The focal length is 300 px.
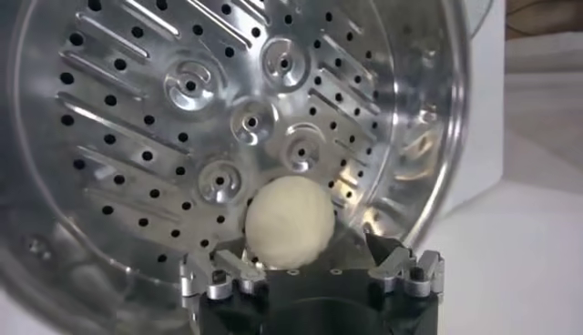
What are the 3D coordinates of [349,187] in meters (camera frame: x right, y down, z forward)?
(0.052, 0.013, 0.284)

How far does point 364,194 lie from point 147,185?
19.0cm

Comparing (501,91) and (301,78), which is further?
(501,91)

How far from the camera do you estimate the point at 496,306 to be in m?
0.407

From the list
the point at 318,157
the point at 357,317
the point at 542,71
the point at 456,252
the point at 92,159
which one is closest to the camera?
the point at 357,317

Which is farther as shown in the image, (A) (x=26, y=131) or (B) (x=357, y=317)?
(A) (x=26, y=131)

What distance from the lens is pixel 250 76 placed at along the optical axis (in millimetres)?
221

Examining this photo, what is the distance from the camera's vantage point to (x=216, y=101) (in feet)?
0.709

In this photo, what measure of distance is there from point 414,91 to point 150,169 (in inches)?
8.65

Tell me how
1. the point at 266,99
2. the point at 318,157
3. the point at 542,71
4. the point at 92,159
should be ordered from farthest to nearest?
1. the point at 542,71
2. the point at 318,157
3. the point at 266,99
4. the point at 92,159

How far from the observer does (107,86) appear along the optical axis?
0.609 feet

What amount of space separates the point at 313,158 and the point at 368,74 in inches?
3.53

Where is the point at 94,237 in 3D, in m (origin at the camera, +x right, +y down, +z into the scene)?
(-0.136, 0.044, 0.203)

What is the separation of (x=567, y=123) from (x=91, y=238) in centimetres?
107.0

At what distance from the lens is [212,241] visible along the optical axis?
244 millimetres

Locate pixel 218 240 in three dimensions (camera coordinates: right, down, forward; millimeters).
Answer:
(-62, 56, 247)

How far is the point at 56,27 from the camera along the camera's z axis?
0.544ft

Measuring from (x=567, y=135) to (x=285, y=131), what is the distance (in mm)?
862

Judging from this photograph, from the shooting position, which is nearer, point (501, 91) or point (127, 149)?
point (127, 149)

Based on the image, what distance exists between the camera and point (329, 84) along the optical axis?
251 millimetres

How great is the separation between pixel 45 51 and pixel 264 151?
0.147 metres

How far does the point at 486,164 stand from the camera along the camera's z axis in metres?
0.610

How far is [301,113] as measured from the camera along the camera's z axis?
0.807ft
